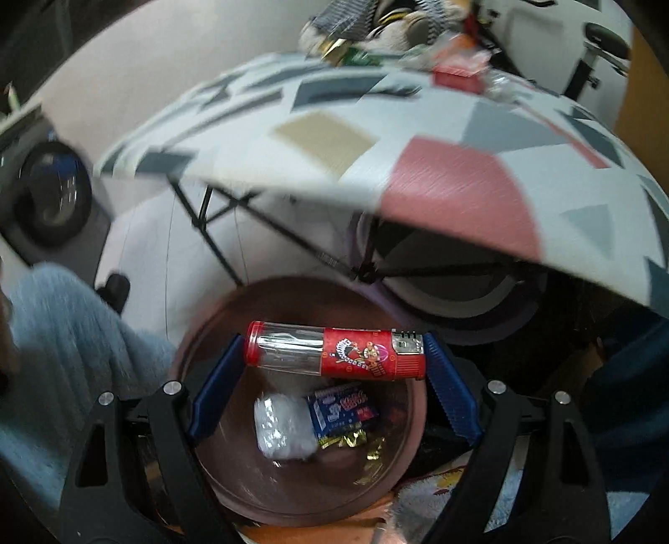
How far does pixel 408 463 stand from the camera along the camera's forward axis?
161 mm

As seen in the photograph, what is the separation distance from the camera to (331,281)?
26.6 centimetres

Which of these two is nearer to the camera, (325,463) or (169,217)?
(325,463)

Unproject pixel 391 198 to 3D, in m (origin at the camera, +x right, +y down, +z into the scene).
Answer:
(0.028, -0.034, 0.121)

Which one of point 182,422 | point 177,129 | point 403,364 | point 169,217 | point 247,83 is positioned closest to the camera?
point 182,422

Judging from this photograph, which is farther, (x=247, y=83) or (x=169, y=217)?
(x=169, y=217)

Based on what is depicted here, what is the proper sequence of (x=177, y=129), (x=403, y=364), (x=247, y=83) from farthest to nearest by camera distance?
(x=247, y=83)
(x=177, y=129)
(x=403, y=364)

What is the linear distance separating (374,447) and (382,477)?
203 mm

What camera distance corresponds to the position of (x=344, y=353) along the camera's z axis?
0.353 ft

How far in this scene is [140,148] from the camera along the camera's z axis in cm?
23.5

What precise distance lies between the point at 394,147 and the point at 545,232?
97 millimetres

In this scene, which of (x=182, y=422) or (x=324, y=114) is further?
(x=324, y=114)

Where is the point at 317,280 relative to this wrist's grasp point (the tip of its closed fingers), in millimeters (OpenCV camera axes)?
(-19, -23, 141)

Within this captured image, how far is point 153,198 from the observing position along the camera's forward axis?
1087 millimetres

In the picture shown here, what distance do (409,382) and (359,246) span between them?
0.308 metres

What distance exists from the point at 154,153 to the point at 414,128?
0.837 ft

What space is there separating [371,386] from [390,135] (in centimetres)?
36.5

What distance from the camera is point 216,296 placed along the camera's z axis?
68.9 centimetres

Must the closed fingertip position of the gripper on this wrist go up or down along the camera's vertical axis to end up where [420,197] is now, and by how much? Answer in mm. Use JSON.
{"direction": "up", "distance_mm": 71}

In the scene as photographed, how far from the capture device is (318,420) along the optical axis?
355 millimetres

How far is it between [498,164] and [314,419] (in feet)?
1.329

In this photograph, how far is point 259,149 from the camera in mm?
157

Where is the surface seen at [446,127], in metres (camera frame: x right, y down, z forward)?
(0.080, -0.100, 0.151)

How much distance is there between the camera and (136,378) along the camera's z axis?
242 millimetres

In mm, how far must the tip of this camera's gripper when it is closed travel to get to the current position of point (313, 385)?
309

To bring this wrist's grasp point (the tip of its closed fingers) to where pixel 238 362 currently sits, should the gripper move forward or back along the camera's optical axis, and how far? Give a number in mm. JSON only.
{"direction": "back", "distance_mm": 26}

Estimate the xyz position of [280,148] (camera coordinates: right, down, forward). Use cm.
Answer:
(-3.5, -7.8, 15.3)
